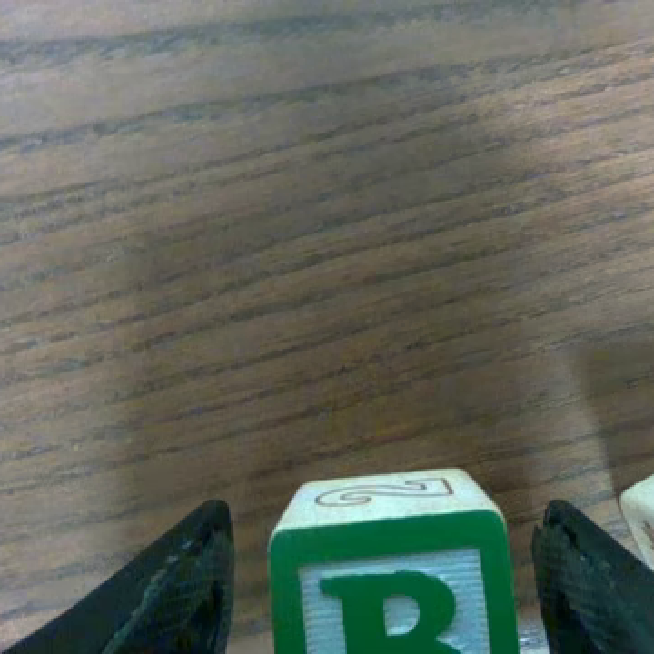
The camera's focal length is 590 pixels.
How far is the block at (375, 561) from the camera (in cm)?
7.1
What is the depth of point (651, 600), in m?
0.06
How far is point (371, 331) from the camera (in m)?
0.10
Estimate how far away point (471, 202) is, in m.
0.11
